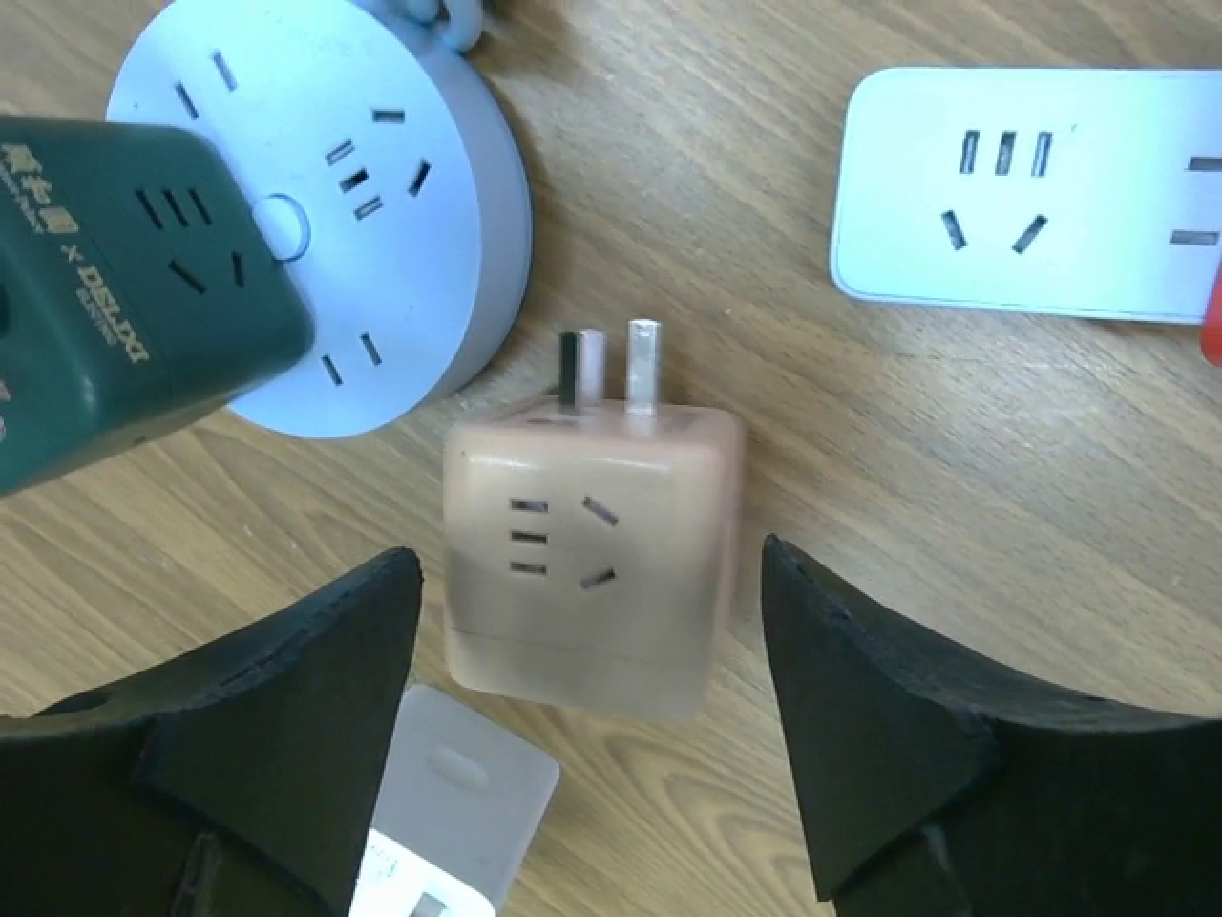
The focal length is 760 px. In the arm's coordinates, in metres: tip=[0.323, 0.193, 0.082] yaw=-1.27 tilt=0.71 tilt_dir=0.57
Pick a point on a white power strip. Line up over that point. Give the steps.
White power strip: pixel (1058, 191)
Going straight down, the gripper lands at: (588, 561)
Error right in the picture ≈ 0.086 m
Error up in the picture ≈ 0.070 m
Picture right, in the arm's axes = (cos(yaw), sin(yaw)) = (cos(-1.27), sin(-1.27)) = (0.296, -0.955)
Picture up, in the arm's axes = (-sin(yaw), cos(yaw)) = (0.955, 0.296)
Move = error right * picture right + error up * picture up = 0.086 * (0.296, -0.955) + 0.070 * (0.955, 0.296) = (0.092, -0.061) m
Goal = tip + move = (0.323, 0.193) + (0.092, -0.061) = (0.415, 0.132) m
Length of the move = sqrt(0.092^2 + (-0.061)^2) = 0.110 m
Already lined up (within 0.02 m)? 0.110 >= 0.02, so no
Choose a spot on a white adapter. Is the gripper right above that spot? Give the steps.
White adapter: pixel (592, 507)
Going straight down, the gripper lands at: (588, 561)
Error right in the picture ≈ 0.003 m
Error up in the picture ≈ 0.012 m
Picture right, in the arm's axes = (cos(yaw), sin(yaw)) = (cos(-1.27), sin(-1.27)) = (0.296, -0.955)
Picture up, in the arm's axes = (-sin(yaw), cos(yaw)) = (0.955, 0.296)
Move = error right * picture right + error up * picture up = 0.003 * (0.296, -0.955) + 0.012 * (0.955, 0.296) = (0.012, 0.001) m
Goal = tip + move = (0.323, 0.193) + (0.012, 0.001) = (0.335, 0.194) m
Length of the move = sqrt(0.012^2 + 0.001^2) = 0.012 m
Lined up (within 0.02 m)? 0.012 < 0.02, so yes
